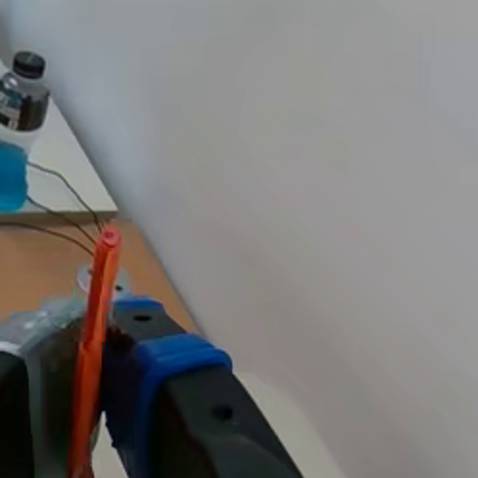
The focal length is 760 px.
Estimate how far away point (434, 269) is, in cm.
68.5
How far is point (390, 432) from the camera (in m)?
0.750
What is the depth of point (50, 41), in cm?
131.7
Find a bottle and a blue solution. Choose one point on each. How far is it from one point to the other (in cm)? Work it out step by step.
Bottle: at (20, 104), depth ≈ 93.6 cm
Blue solution: at (2, 181), depth ≈ 104.0 cm
Gap in the image plane ≈ 9.1 cm
Depth gap = 104.0 - 93.6 = 10.4 cm
Distance = √(gap in the image plane² + depth gap²) = √(9.1² + 10.4²) = 13.8 cm
